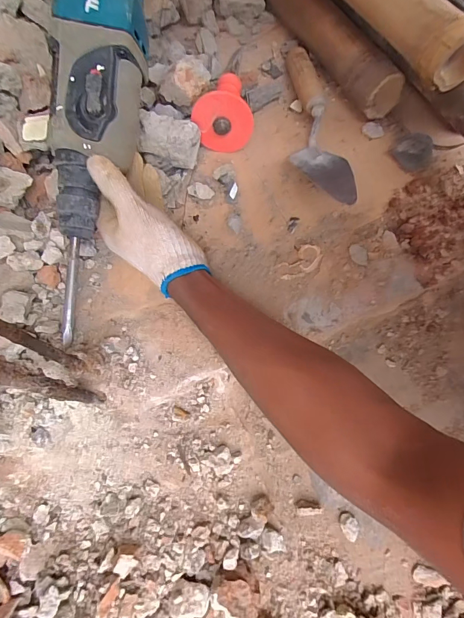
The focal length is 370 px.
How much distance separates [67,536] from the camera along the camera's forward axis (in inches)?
14.99

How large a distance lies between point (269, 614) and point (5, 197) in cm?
50.8

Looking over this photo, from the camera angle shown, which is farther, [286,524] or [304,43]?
[304,43]

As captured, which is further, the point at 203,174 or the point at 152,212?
the point at 203,174

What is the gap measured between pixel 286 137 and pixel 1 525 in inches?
21.94

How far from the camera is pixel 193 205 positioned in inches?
18.11

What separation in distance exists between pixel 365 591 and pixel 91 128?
1.778 ft

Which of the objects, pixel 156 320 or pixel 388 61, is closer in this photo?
pixel 156 320

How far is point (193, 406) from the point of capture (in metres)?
0.42

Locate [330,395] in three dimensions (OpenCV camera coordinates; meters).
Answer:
(0.073, 0.064, 0.270)

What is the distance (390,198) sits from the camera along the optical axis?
46.5 centimetres

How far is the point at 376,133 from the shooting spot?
0.49 meters

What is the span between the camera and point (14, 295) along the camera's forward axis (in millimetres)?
395

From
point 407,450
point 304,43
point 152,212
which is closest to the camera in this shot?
point 407,450

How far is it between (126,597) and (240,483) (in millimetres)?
145

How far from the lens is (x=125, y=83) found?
1.177 feet

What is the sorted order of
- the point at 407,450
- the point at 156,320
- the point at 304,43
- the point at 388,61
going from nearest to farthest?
the point at 407,450, the point at 156,320, the point at 388,61, the point at 304,43

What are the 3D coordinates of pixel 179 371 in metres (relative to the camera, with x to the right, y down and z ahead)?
(-0.056, 0.067, 0.392)

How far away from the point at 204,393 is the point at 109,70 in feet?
1.13

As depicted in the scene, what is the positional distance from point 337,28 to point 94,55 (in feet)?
1.05

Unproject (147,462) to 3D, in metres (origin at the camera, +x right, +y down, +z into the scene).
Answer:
(-0.093, 0.168, 0.400)

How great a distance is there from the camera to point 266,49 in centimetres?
54.4

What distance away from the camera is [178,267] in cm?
36.4
